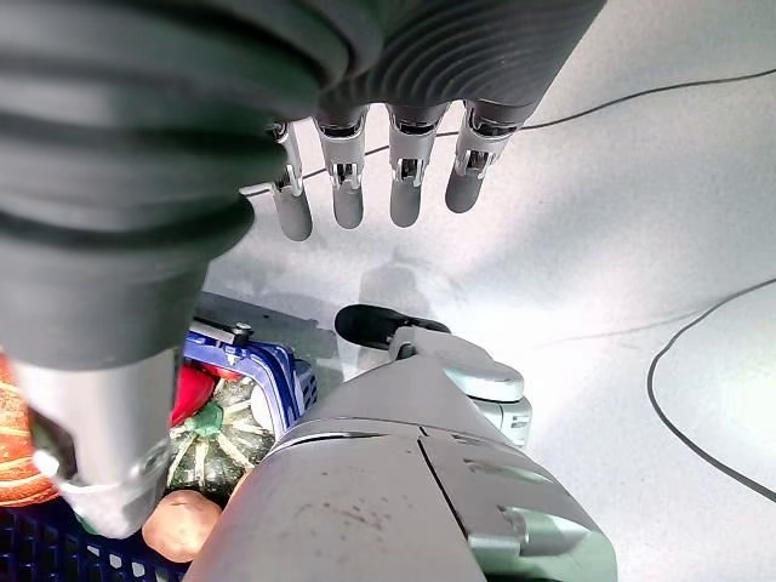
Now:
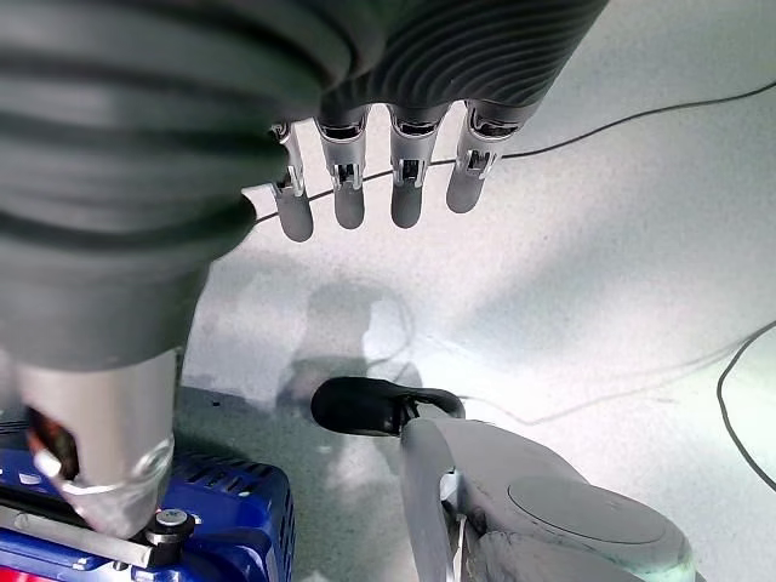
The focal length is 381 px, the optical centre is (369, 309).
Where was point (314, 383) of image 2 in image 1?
[338, 307]
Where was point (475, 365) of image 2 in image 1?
[471, 302]
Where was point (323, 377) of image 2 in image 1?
[345, 303]
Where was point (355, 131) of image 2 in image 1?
on the gripper
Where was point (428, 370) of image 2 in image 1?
[430, 304]
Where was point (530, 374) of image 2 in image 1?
[519, 312]
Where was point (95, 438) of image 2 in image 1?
on the gripper
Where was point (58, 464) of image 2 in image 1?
on the gripper
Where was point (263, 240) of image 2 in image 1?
hidden
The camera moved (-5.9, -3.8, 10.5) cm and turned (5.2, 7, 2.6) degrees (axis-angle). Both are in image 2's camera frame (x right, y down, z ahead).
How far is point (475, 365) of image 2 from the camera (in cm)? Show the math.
Match in image 1: (471, 302)
Lens distortion: small
With the camera's turn undone = (471, 302) rotated by (-5.2, -7, -2.6) degrees = (423, 333)
Shift in x = 423 - 475 = -52 px
Pixels from centre = 423 - 369 = 54 px
Depth = (focal length * move right - pixels from centre * move ahead) / shift = (381 * (-5.9) - 54 * 10.5) / (-52) = (-2247.9 - 567) / (-52) = -2814.9 / (-52) = 54.1 cm
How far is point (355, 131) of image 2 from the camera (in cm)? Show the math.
Match in image 1: it moves with the camera, so can't triangulate
Depth ~ 12.1 cm
